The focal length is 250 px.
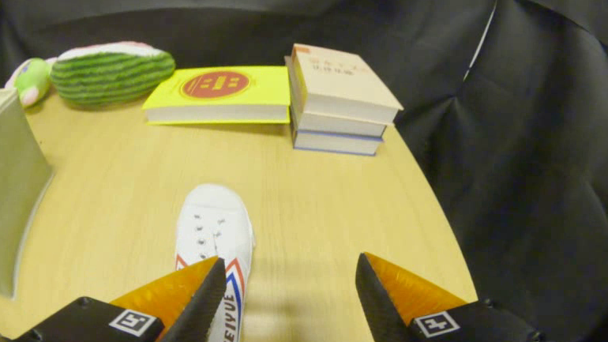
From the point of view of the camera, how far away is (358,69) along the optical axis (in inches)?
19.61

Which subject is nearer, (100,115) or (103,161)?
(103,161)

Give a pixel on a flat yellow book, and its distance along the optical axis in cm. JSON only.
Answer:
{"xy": [223, 96], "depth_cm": 42.4}

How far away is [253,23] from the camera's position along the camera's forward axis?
53.9 cm

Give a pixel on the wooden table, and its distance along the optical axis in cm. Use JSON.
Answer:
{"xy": [325, 204], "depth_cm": 38.5}

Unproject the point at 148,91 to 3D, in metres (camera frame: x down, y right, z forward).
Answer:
(-0.192, -0.329, 0.442)

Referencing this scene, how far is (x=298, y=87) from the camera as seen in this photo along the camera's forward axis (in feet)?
1.425

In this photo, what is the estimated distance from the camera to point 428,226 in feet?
1.301

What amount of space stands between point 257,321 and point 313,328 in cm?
6.2

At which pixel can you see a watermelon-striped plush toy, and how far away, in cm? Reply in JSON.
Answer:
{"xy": [113, 74], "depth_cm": 34.7}

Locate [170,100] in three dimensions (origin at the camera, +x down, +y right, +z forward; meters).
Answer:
(-0.147, -0.245, 0.406)

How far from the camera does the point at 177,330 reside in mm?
66

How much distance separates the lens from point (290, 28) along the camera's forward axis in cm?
56.3

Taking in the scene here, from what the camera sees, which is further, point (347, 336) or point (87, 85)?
point (87, 85)

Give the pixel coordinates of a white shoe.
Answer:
(218,247)

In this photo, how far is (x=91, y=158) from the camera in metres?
0.312

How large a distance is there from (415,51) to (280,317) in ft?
2.683

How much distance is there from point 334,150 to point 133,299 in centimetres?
43.9

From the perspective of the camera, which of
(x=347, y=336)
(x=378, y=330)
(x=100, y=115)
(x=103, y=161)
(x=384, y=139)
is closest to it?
(x=378, y=330)

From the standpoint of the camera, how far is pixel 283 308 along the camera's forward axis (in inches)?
9.64

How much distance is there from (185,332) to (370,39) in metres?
0.768
